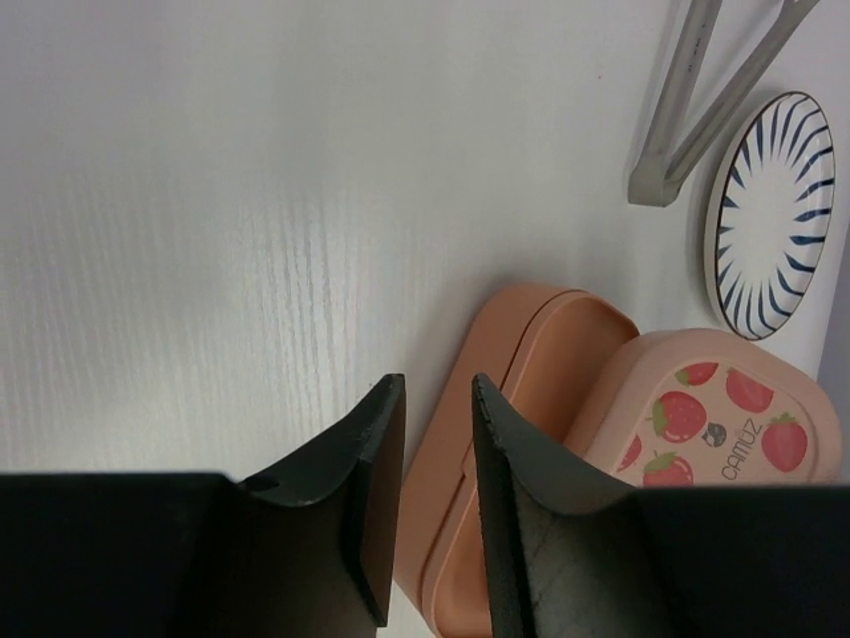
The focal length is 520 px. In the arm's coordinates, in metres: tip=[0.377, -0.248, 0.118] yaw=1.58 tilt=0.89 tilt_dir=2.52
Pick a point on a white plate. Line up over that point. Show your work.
White plate: pixel (768, 215)
Spot straight below the gripper: (305, 328)
Error right in the picture ≈ 0.412 m
Error up in the picture ≈ 0.046 m
Picture right, in the arm's axes = (cos(yaw), sin(yaw)) = (cos(1.58), sin(1.58)) = (-0.009, 1.000)
Picture up, in the arm's axes = (-sin(yaw), cos(yaw)) = (-1.000, -0.009)
Move = error right × picture right + error up × picture up = 0.412 × (-0.009, 1.000) + 0.046 × (-1.000, -0.009) = (-0.050, 0.412) m
Target = tip + move = (0.377, -0.248) + (-0.050, 0.412) = (0.327, 0.164) m
Distance to move = √((-0.050)² + 0.412²) = 0.415 m
Lined up before moving (within 0.02 m)? 0.415 ≥ 0.02, so no
